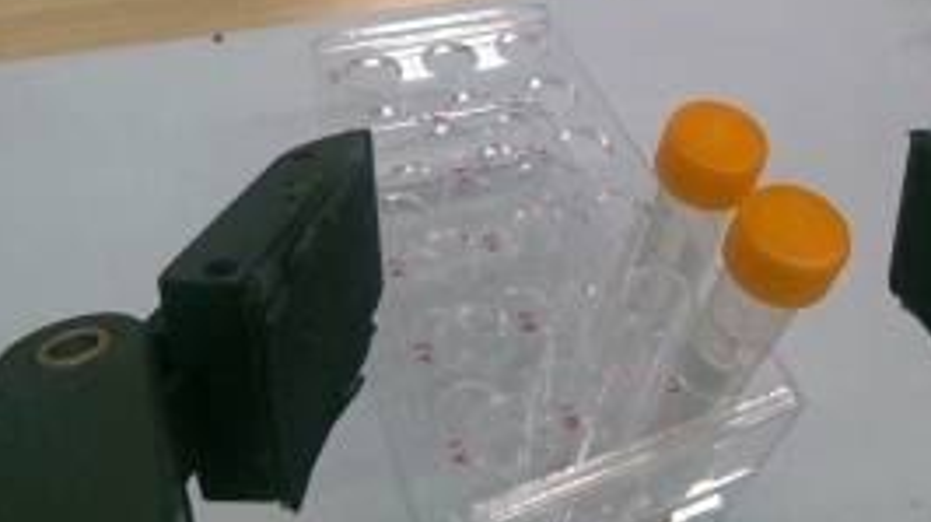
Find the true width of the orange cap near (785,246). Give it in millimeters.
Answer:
I'd say 20 mm.
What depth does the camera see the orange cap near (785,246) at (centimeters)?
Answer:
I'd say 13.1 cm.
